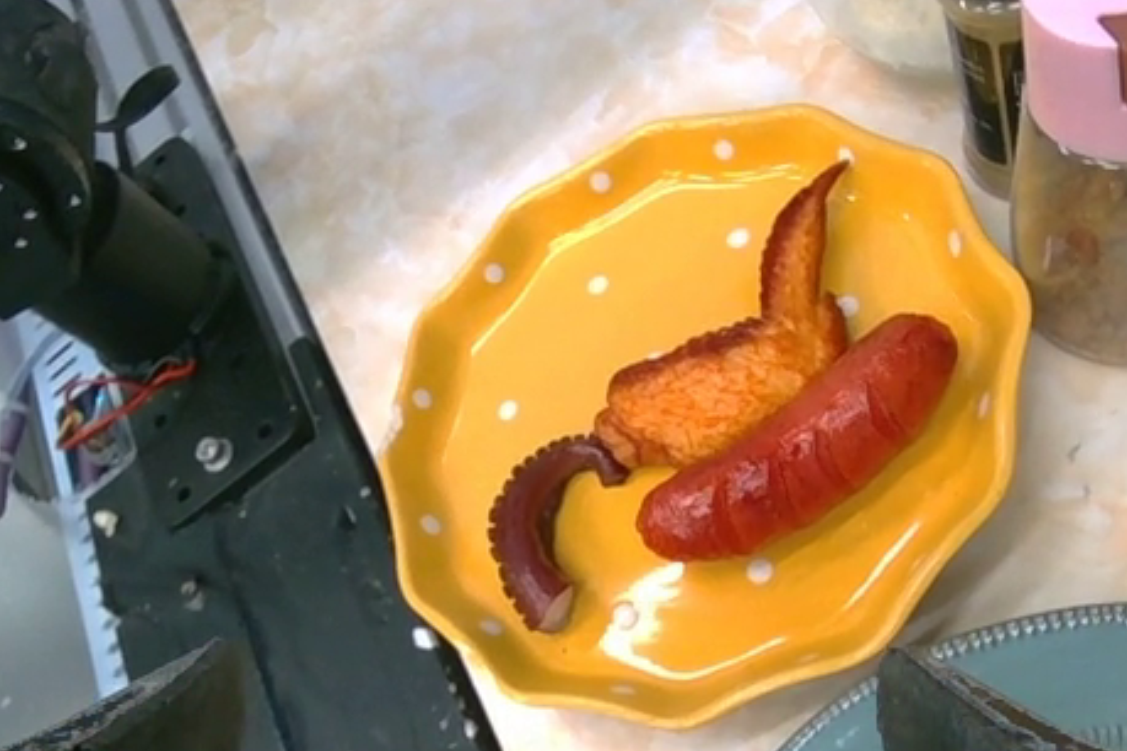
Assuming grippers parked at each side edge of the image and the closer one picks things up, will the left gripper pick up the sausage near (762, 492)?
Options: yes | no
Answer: no
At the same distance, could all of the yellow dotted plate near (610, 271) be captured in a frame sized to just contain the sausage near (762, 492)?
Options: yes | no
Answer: no
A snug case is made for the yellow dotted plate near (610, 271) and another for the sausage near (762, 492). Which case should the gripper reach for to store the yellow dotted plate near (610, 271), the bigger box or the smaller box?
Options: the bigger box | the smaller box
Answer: the bigger box
